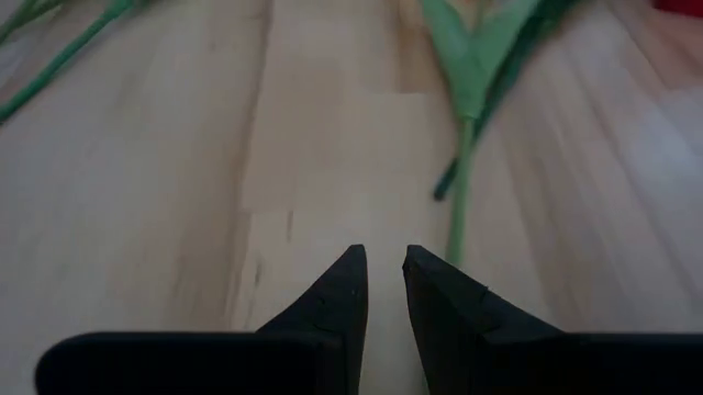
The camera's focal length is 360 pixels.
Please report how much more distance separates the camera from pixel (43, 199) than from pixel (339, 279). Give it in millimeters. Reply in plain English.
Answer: Relative to pixel (339, 279), pixel (43, 199) is further back by 71 mm.
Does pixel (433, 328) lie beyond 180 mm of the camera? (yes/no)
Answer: no
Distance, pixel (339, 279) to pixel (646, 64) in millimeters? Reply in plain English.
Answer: The 3D distance between pixel (339, 279) and pixel (646, 64) comes to 211 mm.
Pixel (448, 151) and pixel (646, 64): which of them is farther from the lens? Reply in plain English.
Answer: Depth comparison of pixel (448, 151) and pixel (646, 64): the farther is pixel (646, 64).
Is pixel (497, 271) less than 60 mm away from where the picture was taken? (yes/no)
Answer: no
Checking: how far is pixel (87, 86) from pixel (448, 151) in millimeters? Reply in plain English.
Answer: The actual distance between pixel (87, 86) and pixel (448, 151) is close to 190 mm.
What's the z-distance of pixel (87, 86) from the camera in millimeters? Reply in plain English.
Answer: The depth at pixel (87, 86) is 188 mm.
